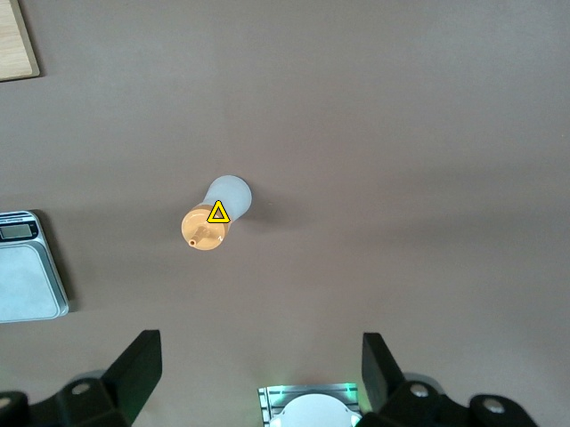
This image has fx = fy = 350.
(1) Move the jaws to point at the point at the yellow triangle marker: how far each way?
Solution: 7.0 cm left, 3.5 cm up
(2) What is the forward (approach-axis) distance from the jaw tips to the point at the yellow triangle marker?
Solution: 25.4 cm
